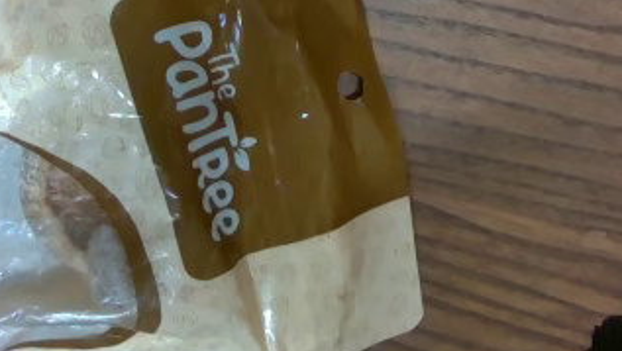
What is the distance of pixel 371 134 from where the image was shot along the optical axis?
169mm

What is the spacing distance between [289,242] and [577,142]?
87 millimetres

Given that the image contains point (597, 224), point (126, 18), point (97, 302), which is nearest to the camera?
point (126, 18)

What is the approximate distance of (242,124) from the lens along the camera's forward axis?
15.0 centimetres

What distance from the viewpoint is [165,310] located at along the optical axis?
15.5 cm

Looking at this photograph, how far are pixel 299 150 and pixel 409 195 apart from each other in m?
0.040

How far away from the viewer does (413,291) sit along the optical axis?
0.626 feet

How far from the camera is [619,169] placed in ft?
0.609

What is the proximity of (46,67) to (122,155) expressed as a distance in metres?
0.026

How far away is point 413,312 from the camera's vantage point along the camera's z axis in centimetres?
19.4

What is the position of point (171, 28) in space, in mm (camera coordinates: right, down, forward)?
(-31, -33, 139)

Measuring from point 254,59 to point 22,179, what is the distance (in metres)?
0.062

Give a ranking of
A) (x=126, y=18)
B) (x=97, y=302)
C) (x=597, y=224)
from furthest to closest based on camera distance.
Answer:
(x=597, y=224), (x=97, y=302), (x=126, y=18)

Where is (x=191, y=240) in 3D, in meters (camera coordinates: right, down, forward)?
(-0.028, 0.015, 0.151)

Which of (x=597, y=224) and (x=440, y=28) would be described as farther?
(x=597, y=224)

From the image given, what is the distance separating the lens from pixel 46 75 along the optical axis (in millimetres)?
139

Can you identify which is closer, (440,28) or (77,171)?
(77,171)

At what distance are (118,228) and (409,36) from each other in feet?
0.291

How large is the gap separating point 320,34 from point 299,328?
77mm

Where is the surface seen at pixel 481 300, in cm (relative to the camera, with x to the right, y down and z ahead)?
(5.1, 3.7, 19.6)

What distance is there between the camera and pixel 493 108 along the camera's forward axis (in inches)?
6.95

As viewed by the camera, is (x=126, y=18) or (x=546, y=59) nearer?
(x=126, y=18)

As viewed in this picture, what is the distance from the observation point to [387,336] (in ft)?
0.640
